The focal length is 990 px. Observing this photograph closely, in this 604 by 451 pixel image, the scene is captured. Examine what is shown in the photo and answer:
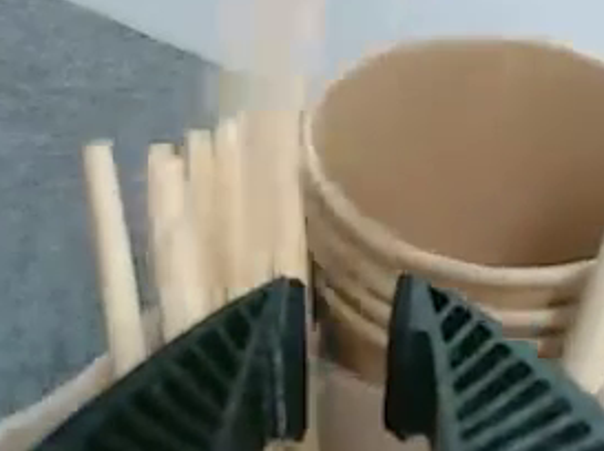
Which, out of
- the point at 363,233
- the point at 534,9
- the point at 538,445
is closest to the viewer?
the point at 538,445

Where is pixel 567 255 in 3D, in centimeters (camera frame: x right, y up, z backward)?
(5.8, -0.7, -21.5)

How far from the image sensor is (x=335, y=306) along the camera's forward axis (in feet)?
0.584

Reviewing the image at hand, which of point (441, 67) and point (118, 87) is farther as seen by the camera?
point (118, 87)

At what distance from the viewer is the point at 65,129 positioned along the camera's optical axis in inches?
19.05

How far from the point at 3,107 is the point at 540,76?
13.75 inches

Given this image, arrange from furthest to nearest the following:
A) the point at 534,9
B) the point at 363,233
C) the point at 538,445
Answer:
the point at 534,9 > the point at 363,233 > the point at 538,445

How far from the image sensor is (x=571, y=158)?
0.683ft

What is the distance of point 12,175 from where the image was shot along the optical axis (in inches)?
17.78

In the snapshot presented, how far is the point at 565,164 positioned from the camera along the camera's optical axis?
0.210 metres

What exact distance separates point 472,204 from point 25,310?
0.709 feet

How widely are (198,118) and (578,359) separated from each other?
37.1cm

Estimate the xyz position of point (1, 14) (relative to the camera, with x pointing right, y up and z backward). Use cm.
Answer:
(-17.0, 12.0, -57.3)

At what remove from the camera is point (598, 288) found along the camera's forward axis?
0.483 feet

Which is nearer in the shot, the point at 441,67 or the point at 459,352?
the point at 459,352

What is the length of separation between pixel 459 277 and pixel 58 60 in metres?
0.418

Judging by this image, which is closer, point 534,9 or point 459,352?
point 459,352

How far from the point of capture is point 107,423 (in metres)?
0.100

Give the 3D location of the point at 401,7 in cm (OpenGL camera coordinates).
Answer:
(4.7, 10.3, -46.2)

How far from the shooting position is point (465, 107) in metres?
0.213

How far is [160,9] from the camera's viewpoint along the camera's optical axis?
55.6cm

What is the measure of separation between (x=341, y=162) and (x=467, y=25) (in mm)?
262

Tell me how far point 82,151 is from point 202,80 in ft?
0.296
